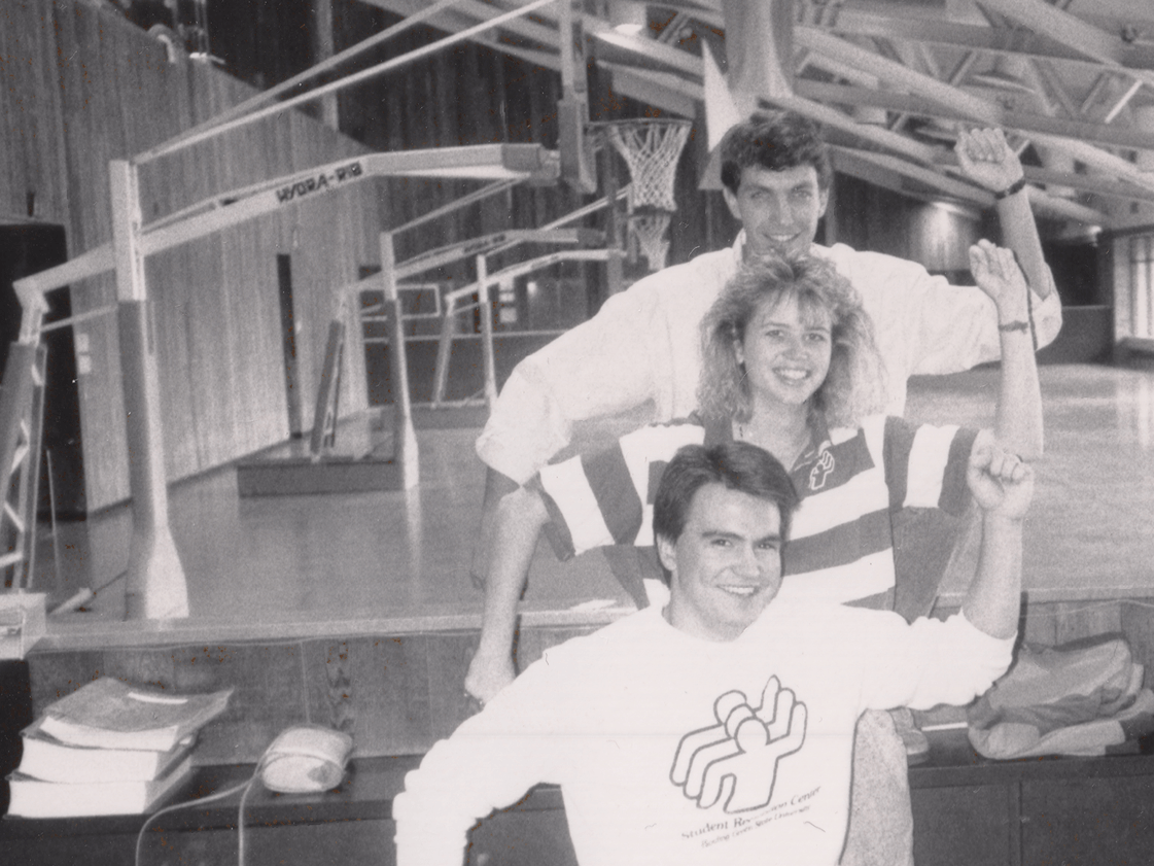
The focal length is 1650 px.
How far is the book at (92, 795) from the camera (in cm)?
306.4
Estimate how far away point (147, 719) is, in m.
3.188
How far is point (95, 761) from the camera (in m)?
3.066
